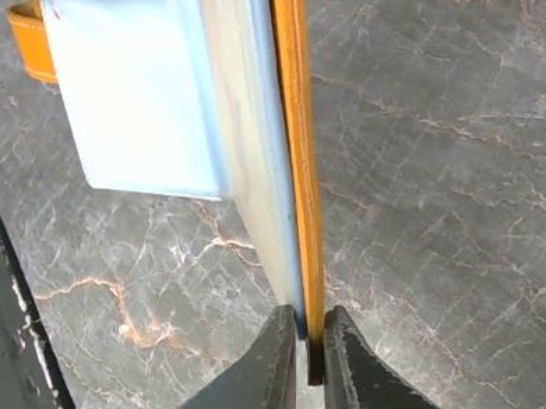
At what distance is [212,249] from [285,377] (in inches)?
7.93

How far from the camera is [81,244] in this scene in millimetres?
351

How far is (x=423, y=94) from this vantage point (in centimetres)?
27.8

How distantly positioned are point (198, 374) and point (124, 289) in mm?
71

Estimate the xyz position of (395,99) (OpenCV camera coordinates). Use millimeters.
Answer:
(58, -49, 285)

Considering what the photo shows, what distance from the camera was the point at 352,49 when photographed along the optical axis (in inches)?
12.30

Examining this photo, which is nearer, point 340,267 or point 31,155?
point 340,267

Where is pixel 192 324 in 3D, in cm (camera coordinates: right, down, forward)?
(-3.8, 5.7, 28.7)

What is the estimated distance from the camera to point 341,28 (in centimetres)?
32.3

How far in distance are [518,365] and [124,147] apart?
156 millimetres

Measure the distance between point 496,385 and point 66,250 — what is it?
251 millimetres

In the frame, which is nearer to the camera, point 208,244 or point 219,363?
point 219,363

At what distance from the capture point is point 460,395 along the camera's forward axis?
212 mm

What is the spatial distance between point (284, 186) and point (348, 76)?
0.657 ft

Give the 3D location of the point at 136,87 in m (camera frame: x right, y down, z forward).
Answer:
(-0.041, -0.035, 0.190)

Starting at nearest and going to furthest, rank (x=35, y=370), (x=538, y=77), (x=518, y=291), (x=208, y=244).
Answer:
(x=518, y=291) < (x=538, y=77) < (x=208, y=244) < (x=35, y=370)

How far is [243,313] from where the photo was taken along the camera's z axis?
27.5 cm

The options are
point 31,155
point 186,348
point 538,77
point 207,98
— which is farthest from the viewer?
point 31,155

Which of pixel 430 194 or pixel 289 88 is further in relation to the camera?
pixel 430 194

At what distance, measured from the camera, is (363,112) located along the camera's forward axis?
291 mm

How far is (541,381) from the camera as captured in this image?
0.20 metres

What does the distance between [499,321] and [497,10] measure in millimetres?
148

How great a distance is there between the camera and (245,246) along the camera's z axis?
292 millimetres
